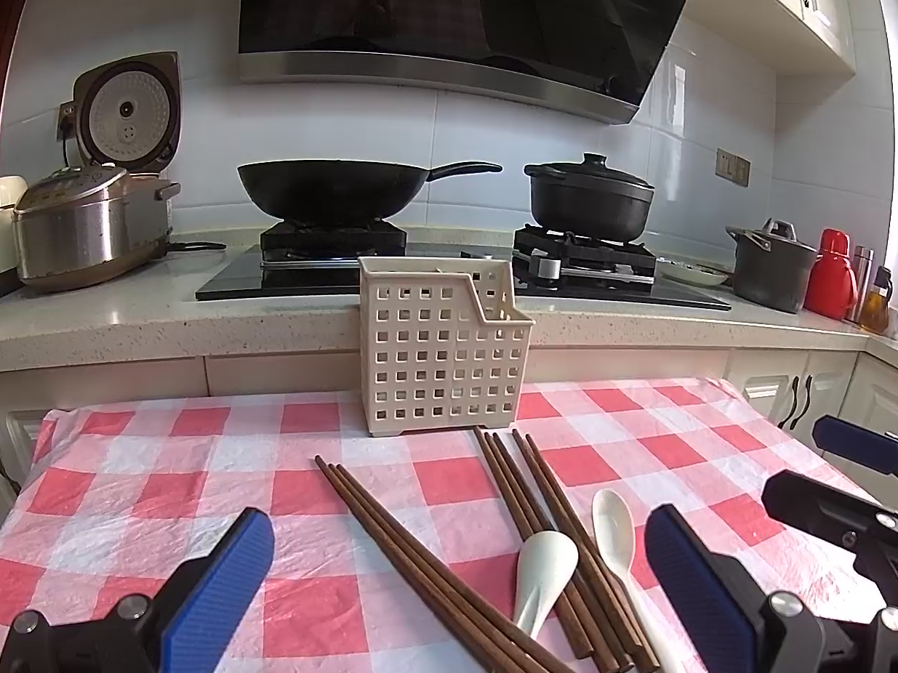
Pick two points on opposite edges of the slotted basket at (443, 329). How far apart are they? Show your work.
Actual span ≈ 14.0 cm
Opposite edges: (361, 346), (529, 343)
Span in pixels = √((529 − 361)² + (346 − 343)²) = 168 px
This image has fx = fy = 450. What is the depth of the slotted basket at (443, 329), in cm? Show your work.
Depth = focal length × actual span / span in pixels = 450 × 14.0 / 168 = 37.5 cm
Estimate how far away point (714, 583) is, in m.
0.071
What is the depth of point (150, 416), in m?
0.379
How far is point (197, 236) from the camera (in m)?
0.832
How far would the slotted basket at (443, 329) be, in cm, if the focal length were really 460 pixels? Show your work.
Depth = focal length × actual span / span in pixels = 460 × 14.0 / 168 = 38.3 cm
